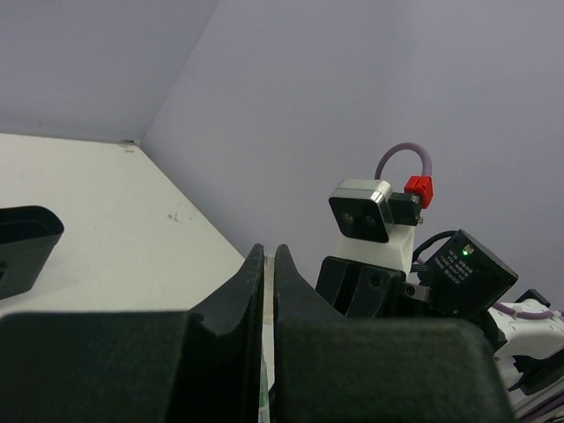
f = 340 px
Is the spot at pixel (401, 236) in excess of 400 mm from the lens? nope
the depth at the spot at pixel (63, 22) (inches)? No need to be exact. approx. 23 in
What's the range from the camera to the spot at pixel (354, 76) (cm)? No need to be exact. approx. 71 cm
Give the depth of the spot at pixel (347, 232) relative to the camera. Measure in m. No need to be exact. approx. 0.26 m
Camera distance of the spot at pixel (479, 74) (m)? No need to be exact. approx. 0.62 m
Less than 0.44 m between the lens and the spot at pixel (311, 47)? nope
